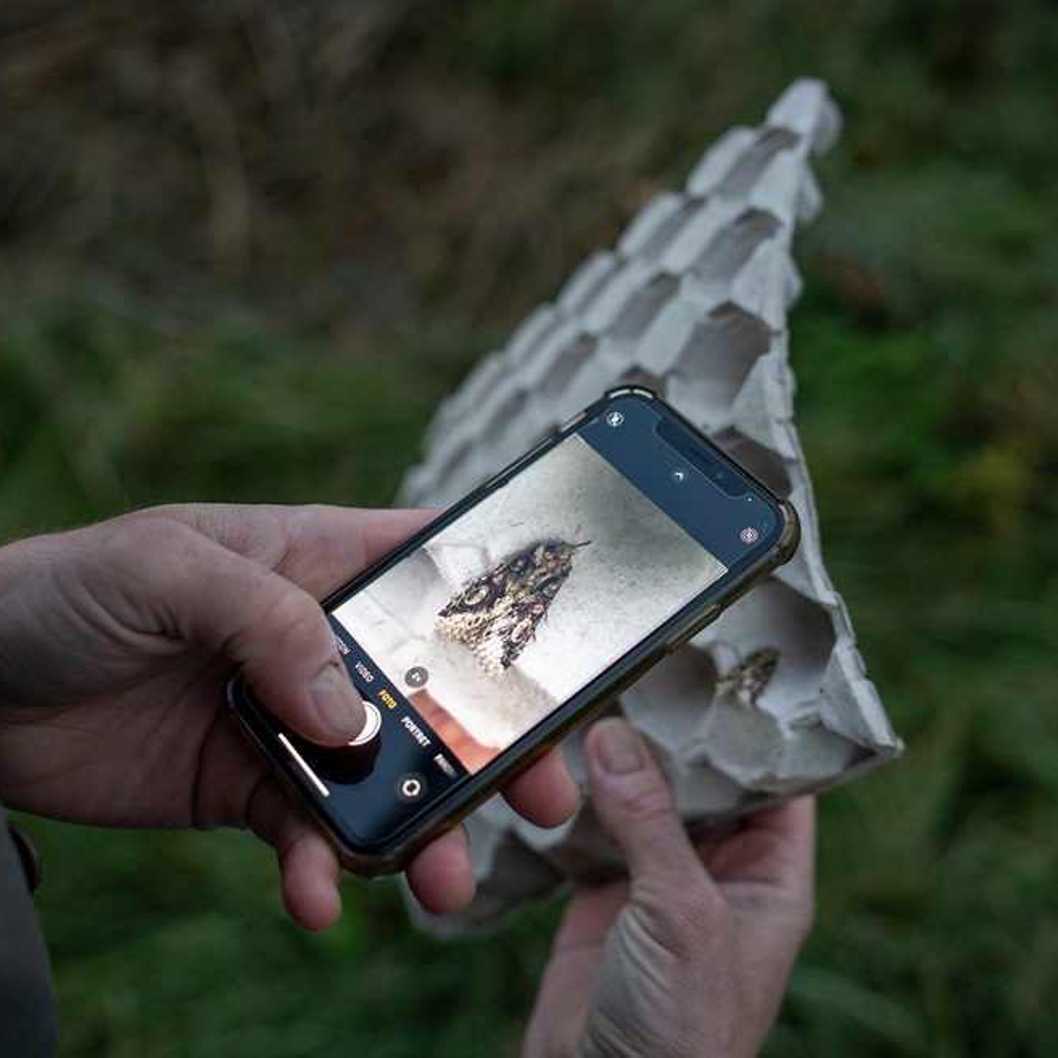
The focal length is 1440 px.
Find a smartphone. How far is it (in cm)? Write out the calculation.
Pixel: (525, 619)
Endpoints: (303, 802), (723, 454)
Apparent span = sqrt((723 - 303)^2 + (802 - 454)^2) = 545 px
Real span ≈ 13.3 cm
Depth = focal length * real span / apparent span = 1440 * 13.3 / 545 = 35.1 cm
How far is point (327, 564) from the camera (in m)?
0.37
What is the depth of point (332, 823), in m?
0.33
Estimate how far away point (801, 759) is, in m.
0.34
